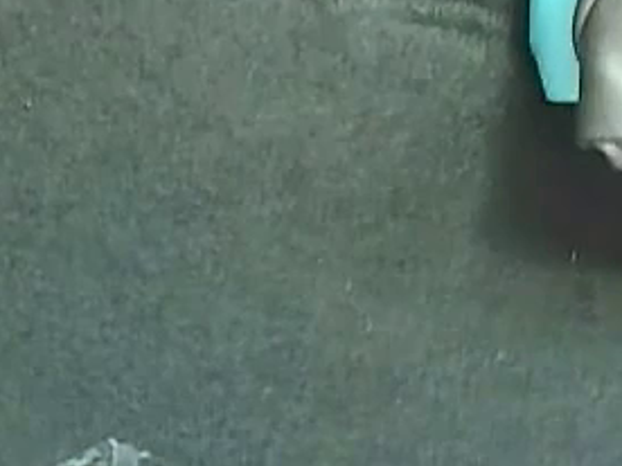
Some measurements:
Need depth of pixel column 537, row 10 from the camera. About 25.8 cm.
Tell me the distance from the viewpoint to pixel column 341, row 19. About 26.2 cm.
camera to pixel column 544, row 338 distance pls About 27.9 cm.
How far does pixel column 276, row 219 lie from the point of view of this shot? About 26.2 cm.
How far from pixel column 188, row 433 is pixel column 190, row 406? About 0.7 cm.
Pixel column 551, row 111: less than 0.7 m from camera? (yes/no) Yes.
